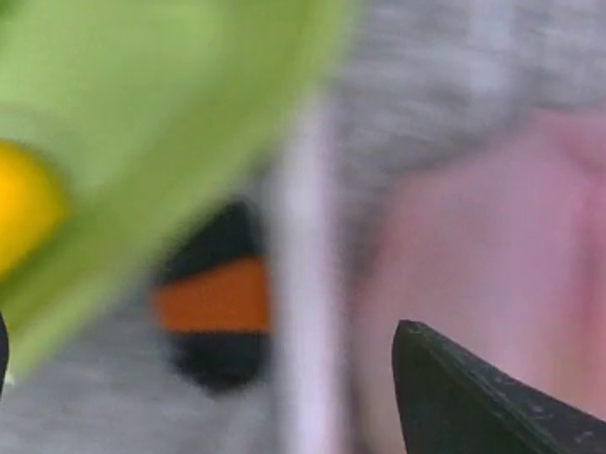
From the lens, the point at (43, 138) is about 284 millimetres away.
The distance from the camera to the point at (171, 276) is 296 millimetres.
In camera coordinates, the point at (97, 442) has a depth of 302 millimetres.
Seen from the camera, the point at (302, 181) lies at a depth of 291 millimetres.
Between the point at (377, 429) and the point at (72, 31), the object deeper in the scene is the point at (377, 429).
In this image, the depth of the point at (41, 121) is roughly 283 millimetres.
